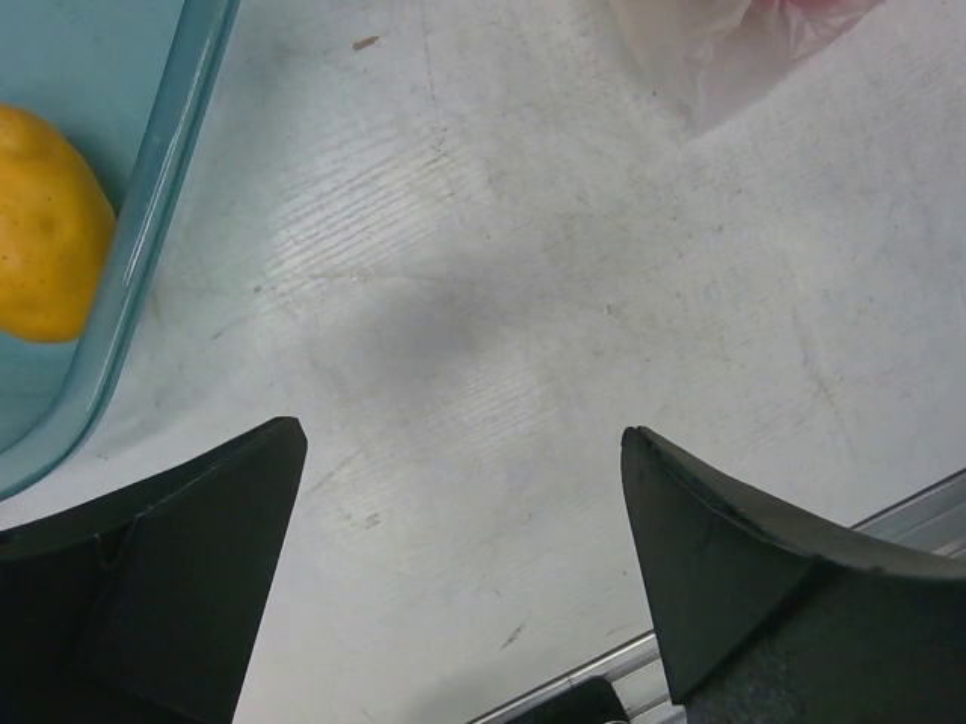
end effector tip to the teal tray seen at column 151, row 227 distance ... 135 millimeters.
